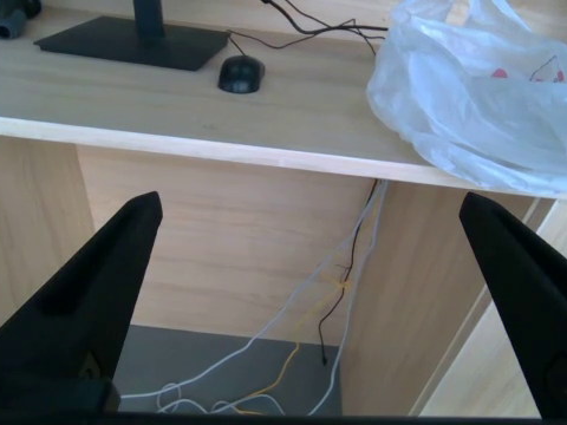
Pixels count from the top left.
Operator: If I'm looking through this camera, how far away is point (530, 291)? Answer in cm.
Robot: In this image, the depth of point (530, 291) is roughly 9.2 cm.
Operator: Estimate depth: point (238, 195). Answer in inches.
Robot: From the viewpoint of this photo, point (238, 195) is 37.2 in away.
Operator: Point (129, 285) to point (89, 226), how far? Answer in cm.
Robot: The Euclidean distance from point (129, 285) to point (89, 226) measures 103.1 cm.
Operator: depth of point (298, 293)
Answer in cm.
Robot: The distance between the lens and point (298, 293) is 110.7 cm.
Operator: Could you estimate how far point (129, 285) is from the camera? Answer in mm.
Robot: Looking through the camera, point (129, 285) is about 103 mm away.
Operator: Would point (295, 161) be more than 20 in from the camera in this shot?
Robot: No.
